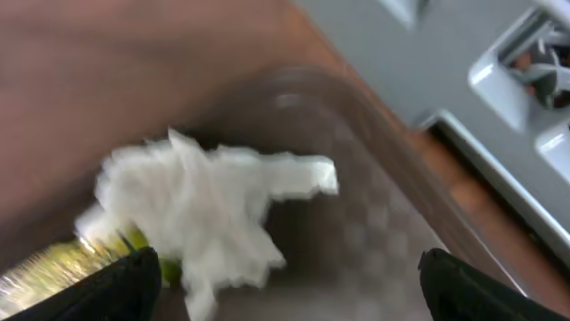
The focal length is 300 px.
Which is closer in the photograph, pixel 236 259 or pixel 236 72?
pixel 236 259

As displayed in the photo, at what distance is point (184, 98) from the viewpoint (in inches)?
7.55

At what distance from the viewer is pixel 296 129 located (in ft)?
0.611

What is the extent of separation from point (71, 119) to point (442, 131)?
0.733 ft

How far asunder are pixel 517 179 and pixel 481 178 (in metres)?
0.038

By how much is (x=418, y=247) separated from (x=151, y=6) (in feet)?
0.783

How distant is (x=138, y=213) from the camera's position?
139 millimetres

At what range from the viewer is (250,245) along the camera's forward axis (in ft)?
0.470

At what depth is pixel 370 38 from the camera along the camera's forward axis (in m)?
0.173

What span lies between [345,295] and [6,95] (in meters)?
0.235

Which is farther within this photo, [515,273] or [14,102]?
[14,102]

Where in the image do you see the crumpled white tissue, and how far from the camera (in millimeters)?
(200, 209), 140 millimeters

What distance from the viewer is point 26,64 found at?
19.5 cm

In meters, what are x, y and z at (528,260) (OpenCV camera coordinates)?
(0.136, 0.056, 0.163)

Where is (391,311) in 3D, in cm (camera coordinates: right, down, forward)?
(5.6, 7.9, 15.5)

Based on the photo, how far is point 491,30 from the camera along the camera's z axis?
0.382ft

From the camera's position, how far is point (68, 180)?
0.561ft

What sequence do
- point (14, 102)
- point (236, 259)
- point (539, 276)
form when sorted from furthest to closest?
point (14, 102) > point (539, 276) > point (236, 259)
